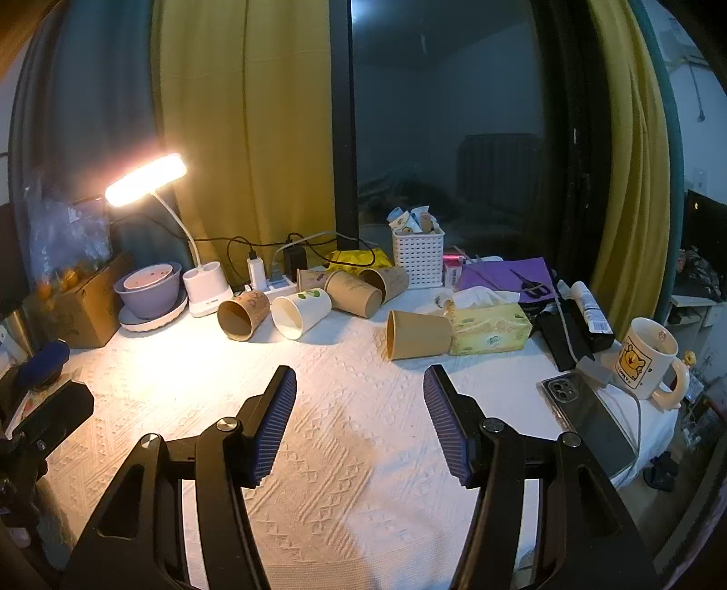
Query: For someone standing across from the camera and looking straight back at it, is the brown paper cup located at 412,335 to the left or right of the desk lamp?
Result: left
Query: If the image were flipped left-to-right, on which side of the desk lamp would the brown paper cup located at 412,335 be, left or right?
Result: left
